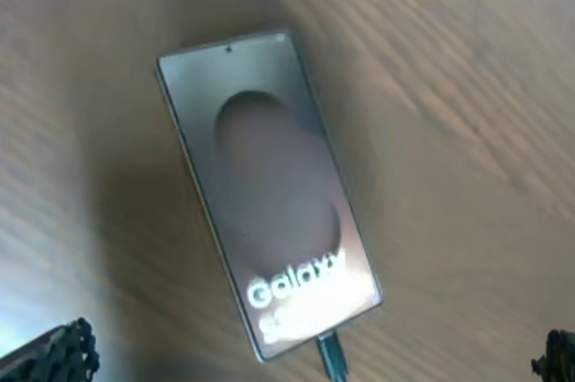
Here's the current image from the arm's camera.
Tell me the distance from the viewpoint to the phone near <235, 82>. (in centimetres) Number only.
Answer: 25.7
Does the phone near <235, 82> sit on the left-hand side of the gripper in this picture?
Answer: yes
